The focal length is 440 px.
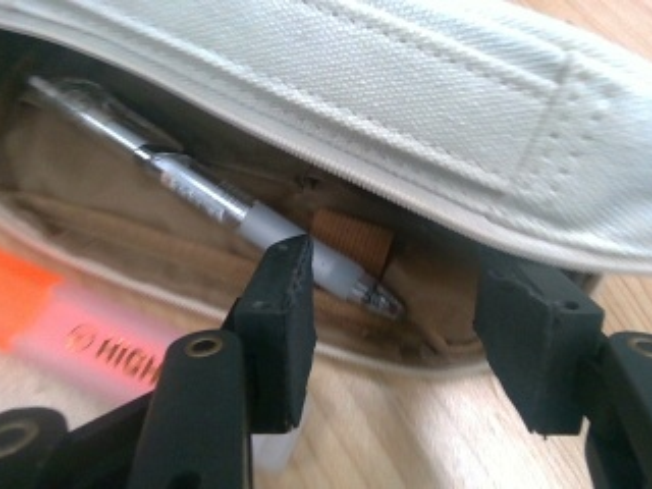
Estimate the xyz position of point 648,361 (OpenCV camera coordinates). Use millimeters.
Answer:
(45, 16, 58)

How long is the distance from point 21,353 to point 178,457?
106 mm

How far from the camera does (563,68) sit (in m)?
0.068

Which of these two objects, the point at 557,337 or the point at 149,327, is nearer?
the point at 557,337

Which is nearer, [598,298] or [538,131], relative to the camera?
[538,131]

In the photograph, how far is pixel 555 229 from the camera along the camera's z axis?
77 mm

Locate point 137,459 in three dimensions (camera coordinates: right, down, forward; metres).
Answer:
(-0.020, 0.023, 0.050)

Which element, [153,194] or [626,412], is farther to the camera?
[153,194]

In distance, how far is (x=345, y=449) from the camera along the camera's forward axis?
12.6 centimetres

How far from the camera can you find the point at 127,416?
63mm

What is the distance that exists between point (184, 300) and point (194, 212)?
0.028 meters

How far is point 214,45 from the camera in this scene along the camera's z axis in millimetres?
86

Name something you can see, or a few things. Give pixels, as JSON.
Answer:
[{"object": "clear pen", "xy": [221, 208]}]

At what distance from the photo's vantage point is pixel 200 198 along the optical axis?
0.136 meters

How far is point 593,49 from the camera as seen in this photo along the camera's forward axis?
0.068m

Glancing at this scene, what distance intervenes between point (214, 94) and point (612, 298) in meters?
0.140

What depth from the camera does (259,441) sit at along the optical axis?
0.412ft
